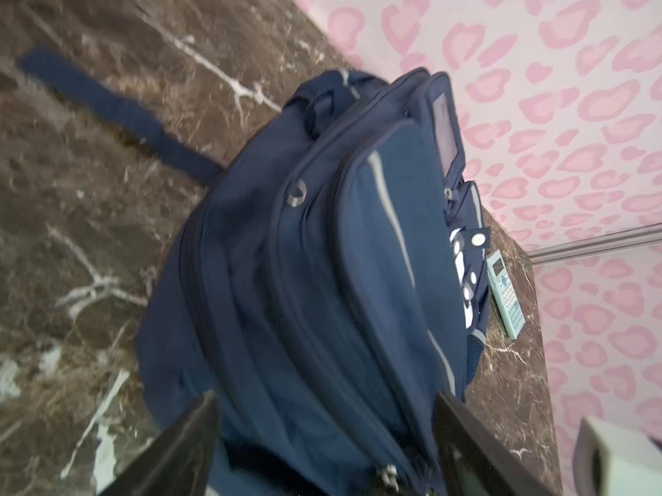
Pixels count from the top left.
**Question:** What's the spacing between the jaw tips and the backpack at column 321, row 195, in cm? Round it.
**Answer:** 10 centimeters

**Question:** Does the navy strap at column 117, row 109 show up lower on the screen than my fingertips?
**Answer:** no

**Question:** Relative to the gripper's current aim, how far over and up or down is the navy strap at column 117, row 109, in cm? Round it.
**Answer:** 16 centimeters to the left; 8 centimeters up

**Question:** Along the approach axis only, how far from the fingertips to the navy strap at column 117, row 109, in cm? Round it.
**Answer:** 18 centimeters

